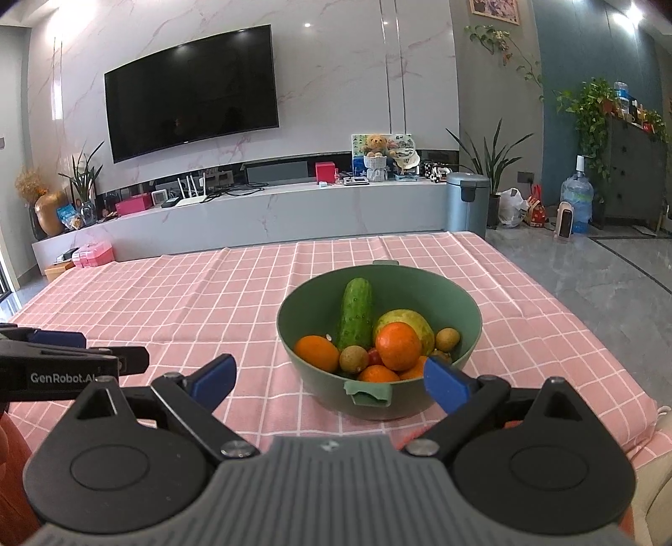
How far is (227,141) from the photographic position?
1.83 metres

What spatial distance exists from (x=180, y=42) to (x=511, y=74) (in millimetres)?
2311

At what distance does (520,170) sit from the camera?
196.9cm

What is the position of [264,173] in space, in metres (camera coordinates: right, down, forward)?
(-0.450, -0.735, 1.986)

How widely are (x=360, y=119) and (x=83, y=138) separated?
2.11 m

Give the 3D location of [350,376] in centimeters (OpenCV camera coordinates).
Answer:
(1.7, 8.7, 28.7)

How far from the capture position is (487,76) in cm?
165.2

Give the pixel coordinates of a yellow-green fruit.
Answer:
[409,321]

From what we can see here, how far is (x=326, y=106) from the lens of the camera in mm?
1764

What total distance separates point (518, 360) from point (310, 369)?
250 millimetres

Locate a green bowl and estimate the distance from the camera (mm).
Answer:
(420, 290), 364 mm

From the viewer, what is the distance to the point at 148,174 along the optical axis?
189.3 cm

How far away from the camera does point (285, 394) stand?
12.18 inches

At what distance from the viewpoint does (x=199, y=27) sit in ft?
4.63

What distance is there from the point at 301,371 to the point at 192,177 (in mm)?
2037

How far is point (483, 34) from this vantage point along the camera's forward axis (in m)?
1.49

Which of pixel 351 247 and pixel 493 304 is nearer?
pixel 493 304

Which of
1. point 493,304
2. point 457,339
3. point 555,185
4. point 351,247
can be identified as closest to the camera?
point 457,339

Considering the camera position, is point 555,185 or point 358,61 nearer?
point 358,61

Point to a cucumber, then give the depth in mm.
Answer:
(356, 313), 326 mm

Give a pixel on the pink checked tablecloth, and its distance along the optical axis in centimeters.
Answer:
(210, 303), 49.1 centimeters
